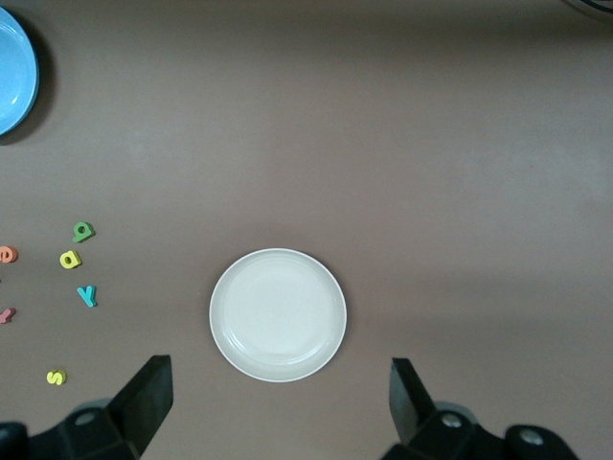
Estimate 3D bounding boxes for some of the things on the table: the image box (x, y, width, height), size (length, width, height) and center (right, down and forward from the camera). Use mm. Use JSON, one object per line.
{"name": "white plate", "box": [210, 248, 137, 134], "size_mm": [194, 193, 17], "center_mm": [-42, 126, 548]}

